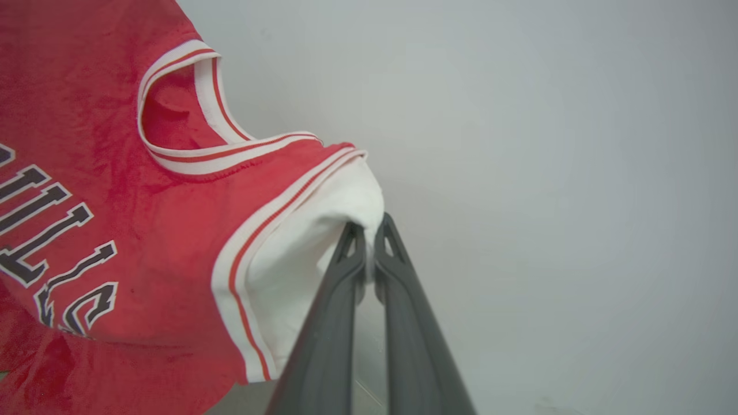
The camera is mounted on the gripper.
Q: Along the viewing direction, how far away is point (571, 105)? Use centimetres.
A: About 27 centimetres.
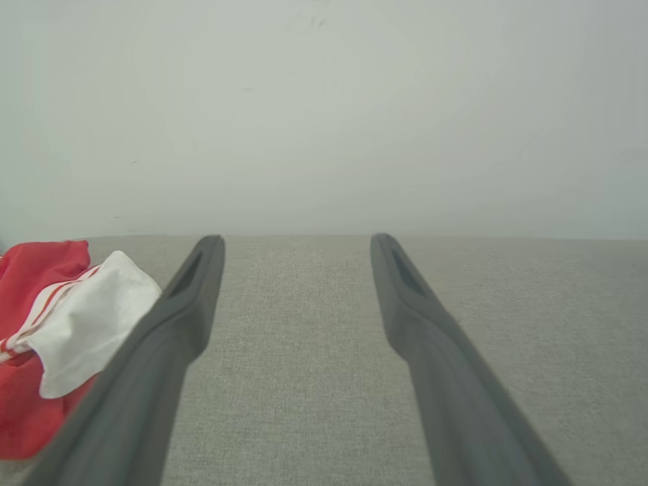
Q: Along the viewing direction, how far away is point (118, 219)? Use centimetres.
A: About 69 centimetres.
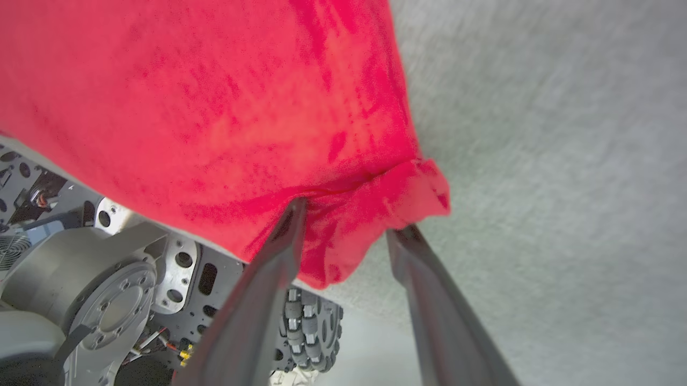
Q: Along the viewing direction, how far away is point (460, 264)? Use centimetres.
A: About 12 centimetres.
